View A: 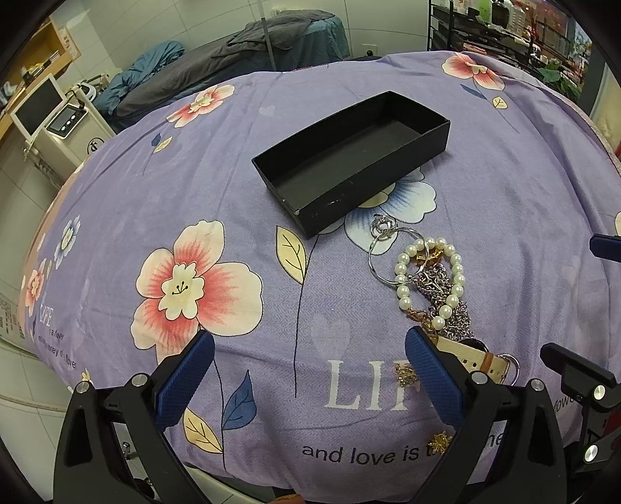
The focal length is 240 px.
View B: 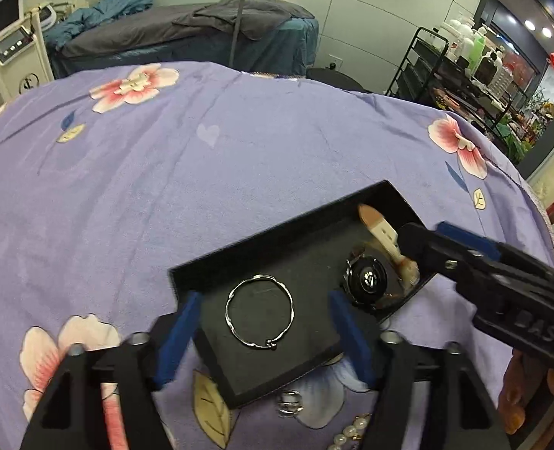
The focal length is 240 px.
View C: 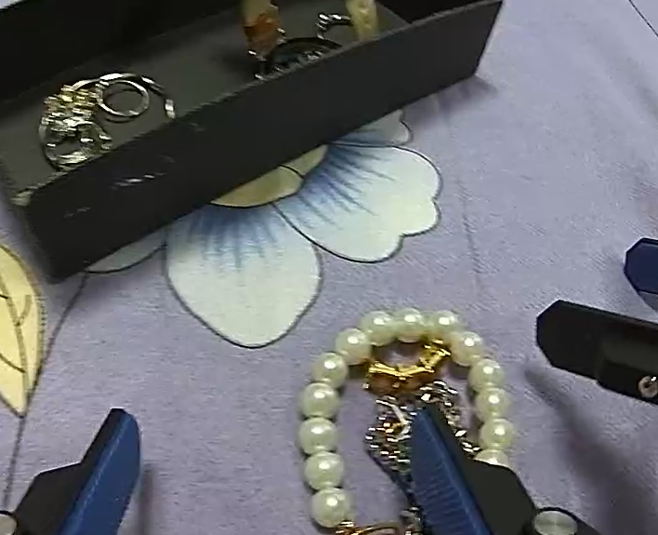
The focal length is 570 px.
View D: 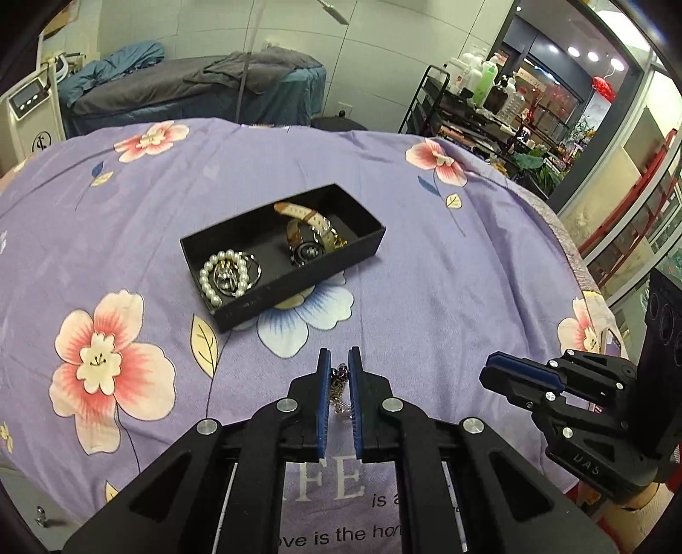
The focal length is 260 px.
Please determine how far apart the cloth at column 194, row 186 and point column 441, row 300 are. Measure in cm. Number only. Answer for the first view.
30.5
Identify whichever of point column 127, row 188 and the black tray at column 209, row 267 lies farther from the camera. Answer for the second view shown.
point column 127, row 188
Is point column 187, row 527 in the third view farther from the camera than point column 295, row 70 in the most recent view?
Nope
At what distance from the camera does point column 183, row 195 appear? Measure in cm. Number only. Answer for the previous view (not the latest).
16.8
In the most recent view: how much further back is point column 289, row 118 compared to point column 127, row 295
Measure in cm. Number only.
67.1
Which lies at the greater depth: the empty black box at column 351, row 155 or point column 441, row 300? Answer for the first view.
empty black box at column 351, row 155
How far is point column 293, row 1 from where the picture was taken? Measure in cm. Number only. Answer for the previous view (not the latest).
24.8
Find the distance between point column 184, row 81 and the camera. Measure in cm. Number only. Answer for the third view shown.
20.9
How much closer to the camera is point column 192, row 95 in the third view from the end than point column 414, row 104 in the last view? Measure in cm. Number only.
74.5
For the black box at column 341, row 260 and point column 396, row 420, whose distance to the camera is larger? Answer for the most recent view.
black box at column 341, row 260
